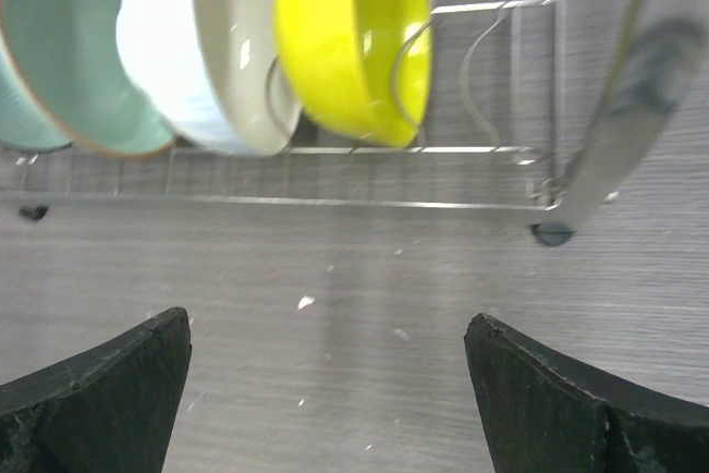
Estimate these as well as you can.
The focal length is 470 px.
- How far to go forward till I'm level with the yellow bowl at (343, 37)? Roughly is fine.
- 0.10 m
